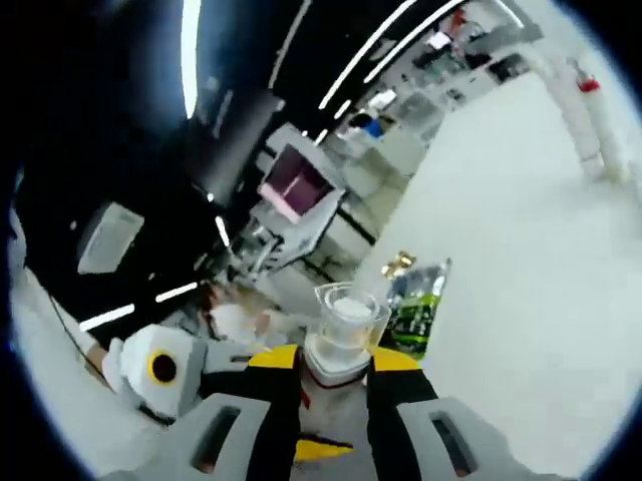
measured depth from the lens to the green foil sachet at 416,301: 29.3cm
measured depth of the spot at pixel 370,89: 362.2cm
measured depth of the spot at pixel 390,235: 50.9cm
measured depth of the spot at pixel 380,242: 53.3cm
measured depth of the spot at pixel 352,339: 8.4cm
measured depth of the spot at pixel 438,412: 4.6cm
